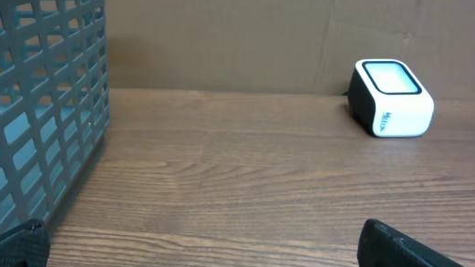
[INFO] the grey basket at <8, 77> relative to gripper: 12.2 centimeters to the left, 2.0 centimeters up, 11.4 centimeters forward.
